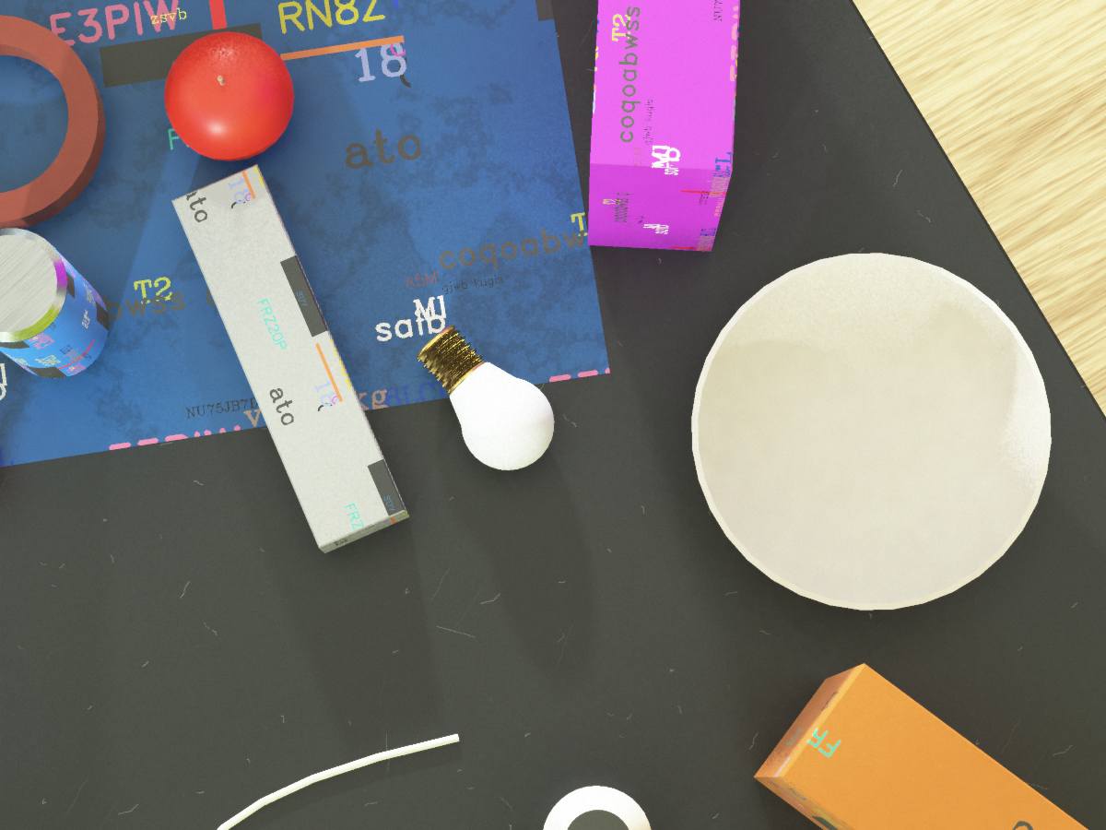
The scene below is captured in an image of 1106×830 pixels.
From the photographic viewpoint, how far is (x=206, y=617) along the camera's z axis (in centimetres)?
150.3

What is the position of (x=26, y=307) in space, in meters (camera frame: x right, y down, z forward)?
(-0.240, -0.049, 1.386)

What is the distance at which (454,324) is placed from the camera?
59.82 inches

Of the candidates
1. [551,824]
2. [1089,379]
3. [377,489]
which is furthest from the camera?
[1089,379]

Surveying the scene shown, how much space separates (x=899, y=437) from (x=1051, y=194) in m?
1.012

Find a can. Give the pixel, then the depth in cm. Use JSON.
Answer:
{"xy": [47, 308], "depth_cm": 138.6}

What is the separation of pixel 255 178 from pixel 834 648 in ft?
1.204

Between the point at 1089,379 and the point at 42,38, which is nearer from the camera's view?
the point at 42,38

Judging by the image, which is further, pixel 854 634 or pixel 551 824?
pixel 854 634

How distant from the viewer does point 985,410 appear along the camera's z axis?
4.904 feet

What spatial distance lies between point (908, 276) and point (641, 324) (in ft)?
0.448

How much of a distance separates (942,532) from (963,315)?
4.20 inches

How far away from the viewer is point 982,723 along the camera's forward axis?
4.902ft

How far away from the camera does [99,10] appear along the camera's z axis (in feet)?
5.052

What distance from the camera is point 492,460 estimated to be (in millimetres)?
1478

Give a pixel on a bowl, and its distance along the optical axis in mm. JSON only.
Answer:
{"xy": [871, 432], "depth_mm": 1508}

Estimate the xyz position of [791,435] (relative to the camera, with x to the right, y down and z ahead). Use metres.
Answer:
(0.118, 0.010, 1.508)

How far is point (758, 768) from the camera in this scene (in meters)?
1.492

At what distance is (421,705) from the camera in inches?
58.94
